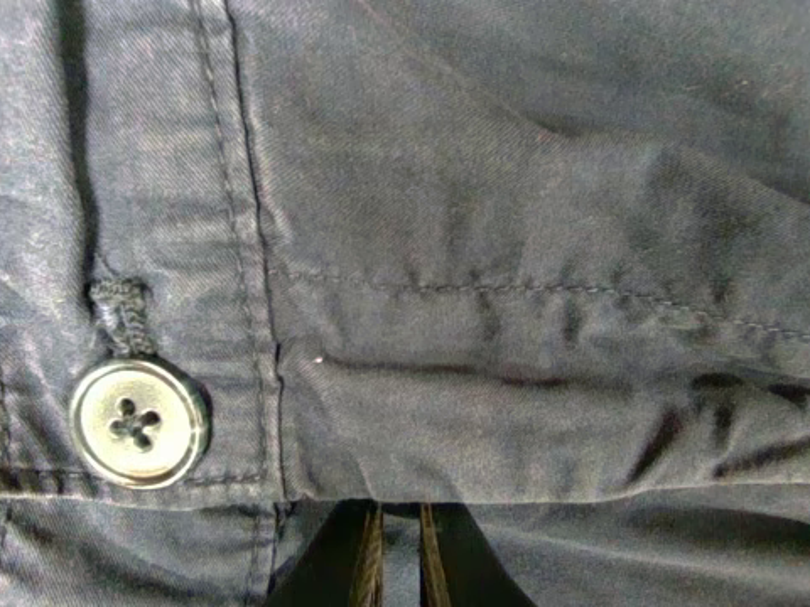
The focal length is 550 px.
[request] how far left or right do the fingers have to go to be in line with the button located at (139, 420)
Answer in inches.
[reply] My estimate is 1.3 in left.
